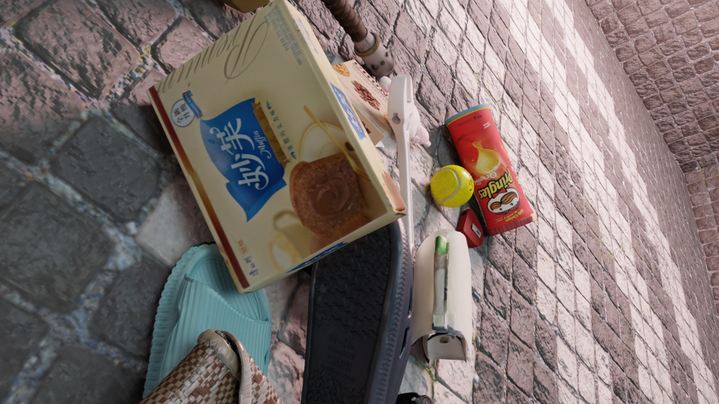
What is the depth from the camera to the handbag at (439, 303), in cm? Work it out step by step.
Edge pixels: (440, 229), (444, 359)
True size across the view ≈ 15.9 cm
Size in pixels = √((444 - 440)² + (359 - 229)²) = 130 px
Focal length ≈ 520 px
Depth = focal length · true size / size in pixels = 520 · 15.9 / 130 = 63.6 cm
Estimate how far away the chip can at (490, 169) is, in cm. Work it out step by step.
Edge pixels: (466, 108), (512, 229)
True size across the view ≈ 22.2 cm
Size in pixels = √((512 - 466)² + (229 - 108)²) = 129 px
Depth = focal length · true size / size in pixels = 520 · 22.2 / 129 = 89.5 cm
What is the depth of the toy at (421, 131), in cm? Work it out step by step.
Edge pixels: (380, 78), (429, 145)
True size across the view ≈ 12.6 cm
Size in pixels = √((429 - 380)² + (145 - 78)²) = 83 px
Depth = focal length · true size / size in pixels = 520 · 12.6 / 83 = 78.9 cm
